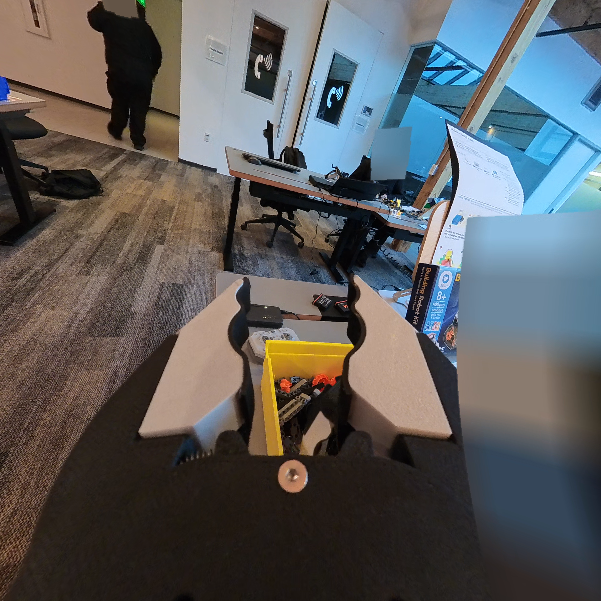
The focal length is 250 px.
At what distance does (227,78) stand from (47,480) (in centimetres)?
451.5

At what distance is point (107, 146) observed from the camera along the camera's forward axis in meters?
3.53

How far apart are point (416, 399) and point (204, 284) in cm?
185.5

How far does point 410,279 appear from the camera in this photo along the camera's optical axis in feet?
9.80

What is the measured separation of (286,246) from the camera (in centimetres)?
269.0

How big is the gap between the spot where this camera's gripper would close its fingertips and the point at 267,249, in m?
2.41

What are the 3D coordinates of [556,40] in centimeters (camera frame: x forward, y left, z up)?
(368.0, -373.5, 379.9)

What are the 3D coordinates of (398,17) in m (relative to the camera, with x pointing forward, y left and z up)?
(3.528, -1.377, 3.953)

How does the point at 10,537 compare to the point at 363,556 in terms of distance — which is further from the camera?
the point at 10,537

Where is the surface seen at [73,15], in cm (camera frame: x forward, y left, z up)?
(441.6, 397.1, 499.1)

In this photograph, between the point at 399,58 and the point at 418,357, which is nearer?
the point at 418,357

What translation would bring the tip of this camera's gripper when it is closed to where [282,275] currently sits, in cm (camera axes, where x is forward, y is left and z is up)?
(202.5, 15.2, 19.8)

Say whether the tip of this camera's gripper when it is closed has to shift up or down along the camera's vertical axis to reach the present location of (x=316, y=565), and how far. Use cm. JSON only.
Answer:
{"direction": "down", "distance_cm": 5.6}

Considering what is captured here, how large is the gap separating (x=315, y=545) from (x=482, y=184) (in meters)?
0.84

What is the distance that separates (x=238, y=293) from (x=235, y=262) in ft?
6.90

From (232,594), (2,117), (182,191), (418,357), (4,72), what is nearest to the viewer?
(232,594)

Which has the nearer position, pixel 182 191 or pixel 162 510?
pixel 162 510

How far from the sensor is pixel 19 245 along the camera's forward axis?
5.022 feet

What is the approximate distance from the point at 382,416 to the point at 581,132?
7.76 meters

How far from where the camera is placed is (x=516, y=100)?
13.447ft

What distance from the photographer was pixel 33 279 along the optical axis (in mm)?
1368

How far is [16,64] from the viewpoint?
4.59m

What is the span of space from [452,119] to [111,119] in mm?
4956

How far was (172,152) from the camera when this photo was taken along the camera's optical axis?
14.012 feet

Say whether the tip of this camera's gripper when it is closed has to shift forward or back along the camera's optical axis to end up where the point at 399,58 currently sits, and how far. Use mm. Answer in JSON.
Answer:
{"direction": "forward", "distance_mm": 3676}

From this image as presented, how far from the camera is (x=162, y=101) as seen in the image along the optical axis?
4.44 meters

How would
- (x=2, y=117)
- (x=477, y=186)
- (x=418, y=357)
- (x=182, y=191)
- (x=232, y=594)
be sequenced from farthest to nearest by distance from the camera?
1. (x=182, y=191)
2. (x=2, y=117)
3. (x=477, y=186)
4. (x=418, y=357)
5. (x=232, y=594)
